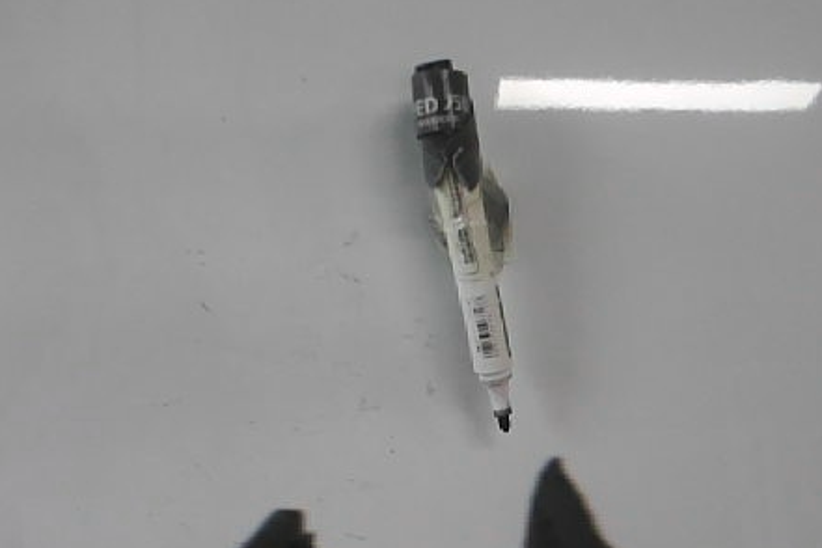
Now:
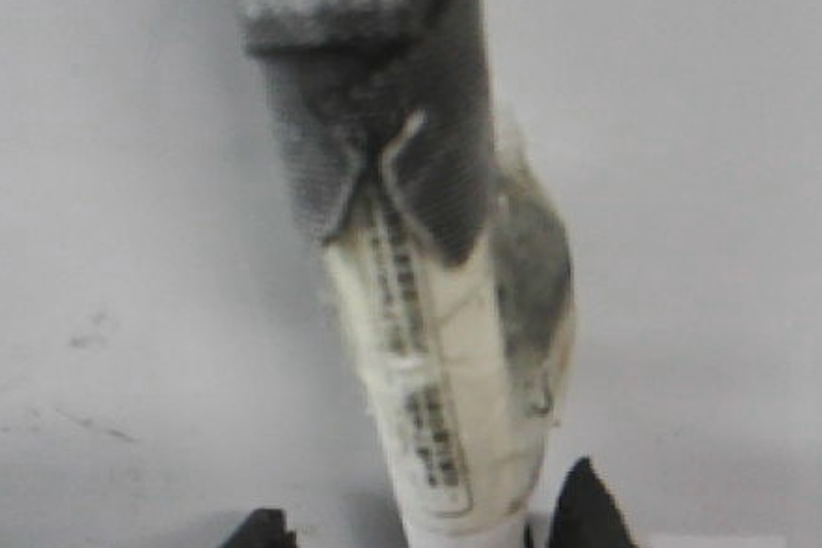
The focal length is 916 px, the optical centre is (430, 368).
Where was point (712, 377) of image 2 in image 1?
[563, 251]
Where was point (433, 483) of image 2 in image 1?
[466, 262]
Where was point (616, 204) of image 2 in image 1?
[522, 188]
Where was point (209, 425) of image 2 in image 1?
[387, 275]
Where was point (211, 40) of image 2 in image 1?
[396, 142]
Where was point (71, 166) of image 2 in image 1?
[351, 182]
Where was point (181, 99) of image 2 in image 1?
[386, 160]
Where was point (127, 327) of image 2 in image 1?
[363, 237]
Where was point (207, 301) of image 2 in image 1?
[389, 227]
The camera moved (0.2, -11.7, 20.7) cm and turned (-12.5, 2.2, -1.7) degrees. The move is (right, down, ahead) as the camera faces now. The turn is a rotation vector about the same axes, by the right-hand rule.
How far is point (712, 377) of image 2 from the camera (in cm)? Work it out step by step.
Same point in image 1: (563, 251)
Lens distortion: small
Without the rotation = (563, 251) rotated by (12.5, -2.2, 1.7) degrees = (540, 44)
Parallax in y = 44 - 377 = -333 px
Pixels from centre = 44 - 368 = -324 px
Depth = (focal length * move down - pixels from centre * move ahead) / parallax = (916 * (-11.7) - (-324) * 20.7) / (-333) = (-10717.2 - (-6706.8)) / (-333) = -4010.4 / (-333) = 12.0 cm
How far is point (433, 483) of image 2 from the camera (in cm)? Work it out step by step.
Same point in image 1: (466, 262)
Lens distortion: small
Without the rotation = (466, 262) rotated by (12.5, -2.2, 1.7) degrees = (438, 52)
Parallax in y = 52 - 483 = -431 px
Pixels from centre = 52 - 368 = -316 px
Depth = (focal length * move down - pixels from centre * move ahead) / parallax = (916 * (-11.7) - (-316) * 20.7) / (-431) = (-10717.2 - (-6541.2)) / (-431) = -4176 / (-431) = 9.7 cm
